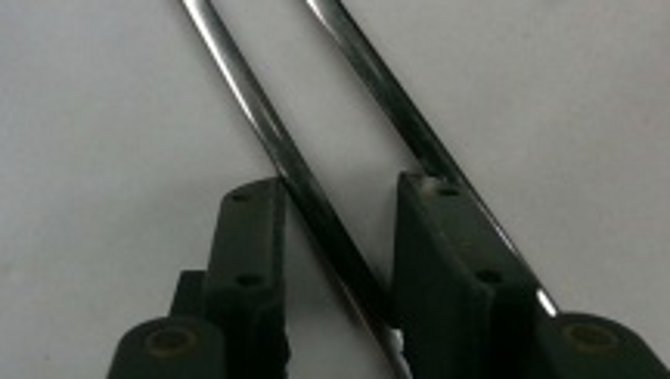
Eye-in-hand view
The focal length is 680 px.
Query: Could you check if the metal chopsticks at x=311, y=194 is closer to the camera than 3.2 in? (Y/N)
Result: N
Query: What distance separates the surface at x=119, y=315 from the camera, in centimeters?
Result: About 10.7 cm
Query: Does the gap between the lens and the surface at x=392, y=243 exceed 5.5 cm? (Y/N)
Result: Y
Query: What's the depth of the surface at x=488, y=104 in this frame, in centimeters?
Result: About 11.1 cm
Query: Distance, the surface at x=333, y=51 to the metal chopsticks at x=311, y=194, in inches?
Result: About 0.9 in
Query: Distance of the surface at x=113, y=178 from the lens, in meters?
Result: About 0.105 m
